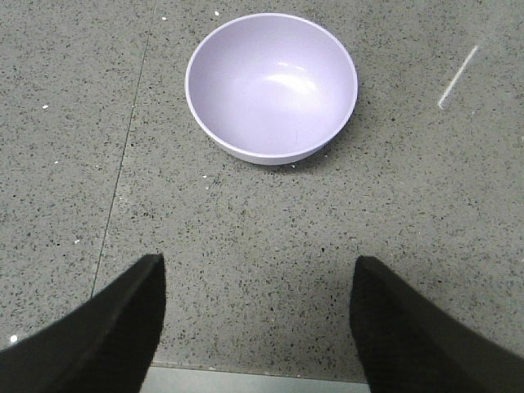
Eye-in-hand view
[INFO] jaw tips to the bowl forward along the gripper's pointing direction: 10.6in.
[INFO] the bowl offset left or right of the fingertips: 0.5in right.
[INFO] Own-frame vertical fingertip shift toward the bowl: Up.
